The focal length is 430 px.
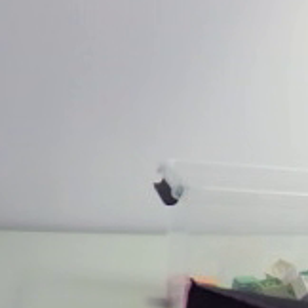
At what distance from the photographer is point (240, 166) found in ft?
1.866

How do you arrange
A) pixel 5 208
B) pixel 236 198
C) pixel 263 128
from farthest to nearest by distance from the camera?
1. pixel 263 128
2. pixel 5 208
3. pixel 236 198

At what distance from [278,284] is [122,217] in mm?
444

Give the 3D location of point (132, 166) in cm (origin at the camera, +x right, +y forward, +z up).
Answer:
(-4.1, 81.2, -2.3)

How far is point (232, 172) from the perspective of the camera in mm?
566

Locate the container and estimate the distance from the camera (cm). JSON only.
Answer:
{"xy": [282, 215], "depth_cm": 39.2}

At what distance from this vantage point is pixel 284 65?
0.864m

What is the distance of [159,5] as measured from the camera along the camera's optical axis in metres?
0.784

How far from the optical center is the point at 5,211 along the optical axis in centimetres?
76.3

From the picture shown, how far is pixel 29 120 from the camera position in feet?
2.468

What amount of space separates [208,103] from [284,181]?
0.299 meters

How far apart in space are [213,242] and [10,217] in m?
0.491

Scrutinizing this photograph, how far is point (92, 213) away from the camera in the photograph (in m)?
0.805

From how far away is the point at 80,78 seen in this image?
76.6 cm

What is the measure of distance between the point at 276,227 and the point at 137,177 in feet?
1.450

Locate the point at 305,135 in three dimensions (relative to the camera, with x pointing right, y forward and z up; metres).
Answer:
(0.331, 0.897, 0.042)

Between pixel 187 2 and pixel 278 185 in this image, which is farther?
pixel 187 2

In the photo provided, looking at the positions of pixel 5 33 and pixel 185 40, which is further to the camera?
pixel 185 40
